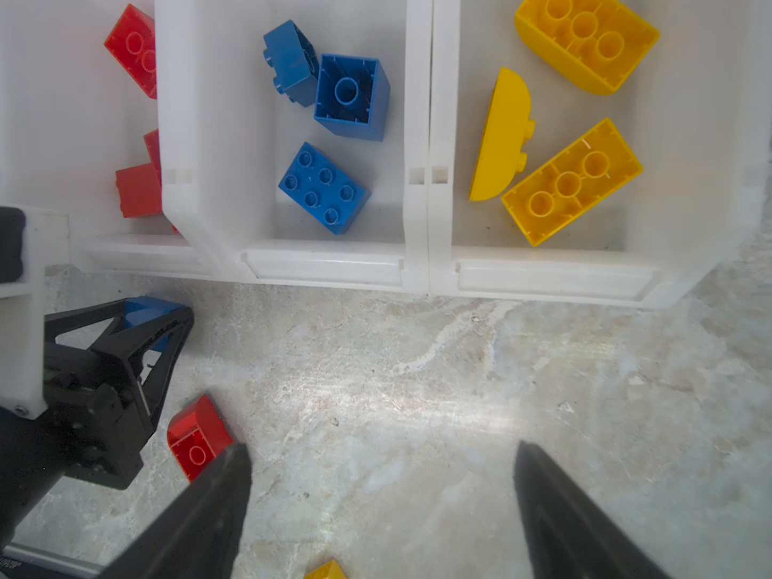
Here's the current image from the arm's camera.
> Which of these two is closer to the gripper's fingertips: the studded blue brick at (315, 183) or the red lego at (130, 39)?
studded blue brick
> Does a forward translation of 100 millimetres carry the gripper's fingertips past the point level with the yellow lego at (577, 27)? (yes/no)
no
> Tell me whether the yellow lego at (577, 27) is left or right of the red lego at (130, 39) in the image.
right
